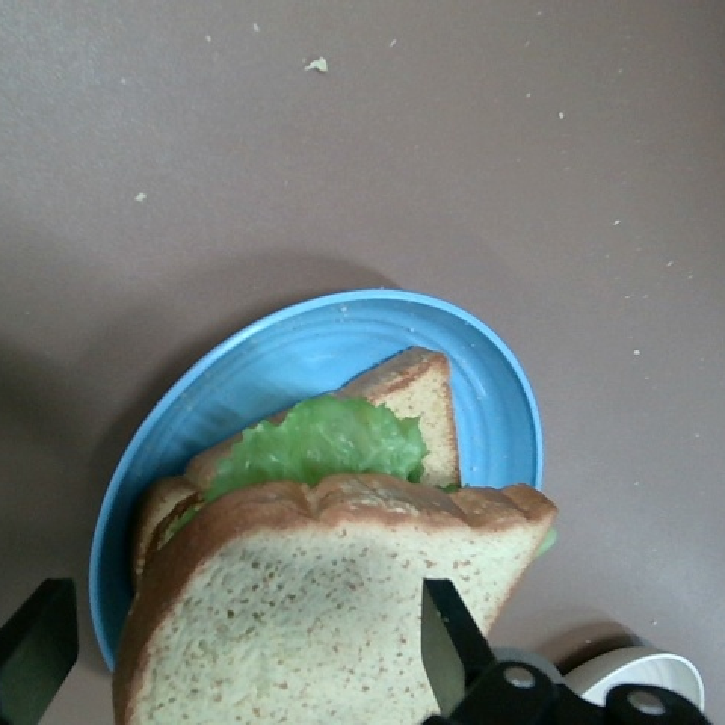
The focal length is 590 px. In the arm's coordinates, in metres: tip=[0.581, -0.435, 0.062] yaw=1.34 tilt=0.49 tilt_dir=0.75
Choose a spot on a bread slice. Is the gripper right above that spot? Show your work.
Bread slice: pixel (277, 610)
Where the gripper would land: (248, 586)
Offset right in the picture: about 0.009 m
Offset up in the picture: about -0.011 m
Picture right, in the arm's axes = (cos(yaw), sin(yaw)) = (cos(1.34), sin(1.34)) = (0.229, 0.973)
Picture up, in the arm's axes = (-sin(yaw), cos(yaw)) = (-0.973, 0.229)
Move = offset right * picture right + offset up * picture up = 0.009 * (0.229, 0.973) + (-0.011) * (-0.973, 0.229) = (0.013, 0.006) m
Target = tip + move = (0.581, -0.435) + (0.013, 0.006) = (0.594, -0.429) m
Length of the move = sqrt(0.013^2 + 0.006^2) = 0.014 m
Lined up (within 0.02 m)? 0.014 < 0.02, so yes
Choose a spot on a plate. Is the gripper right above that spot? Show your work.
Plate: pixel (317, 343)
Where the gripper would land: (248, 586)
Offset right in the picture: about 0.051 m
Offset up in the picture: about 0.048 m
Picture right, in the arm's axes = (cos(yaw), sin(yaw)) = (cos(1.34), sin(1.34)) = (0.229, 0.973)
Picture up, in the arm's axes = (-sin(yaw), cos(yaw)) = (-0.973, 0.229)
Move = offset right * picture right + offset up * picture up = 0.051 * (0.229, 0.973) + 0.048 * (-0.973, 0.229) = (-0.035, 0.061) m
Target = tip + move = (0.581, -0.435) + (-0.035, 0.061) = (0.546, -0.374) m
Length of the move = sqrt((-0.035)^2 + 0.061^2) = 0.070 m
Lined up (within 0.02 m)? 0.070 >= 0.02, so no
